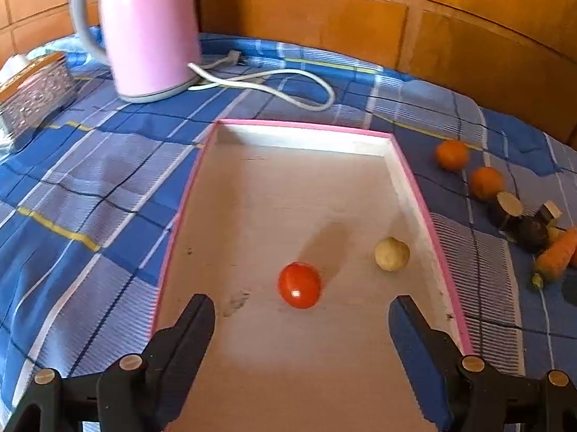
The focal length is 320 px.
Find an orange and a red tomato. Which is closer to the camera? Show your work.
Orange: at (450, 155), depth ~ 32.9 cm
Red tomato: at (298, 282), depth ~ 19.4 cm
Compare the depths: 19.4 < 32.9
Closer to the camera: red tomato
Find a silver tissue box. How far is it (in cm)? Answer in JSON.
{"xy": [41, 94], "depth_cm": 34.6}
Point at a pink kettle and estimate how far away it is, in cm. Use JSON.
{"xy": [147, 3], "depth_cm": 31.1}
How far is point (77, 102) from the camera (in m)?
0.418
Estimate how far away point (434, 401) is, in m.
0.068
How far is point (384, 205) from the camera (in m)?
0.286
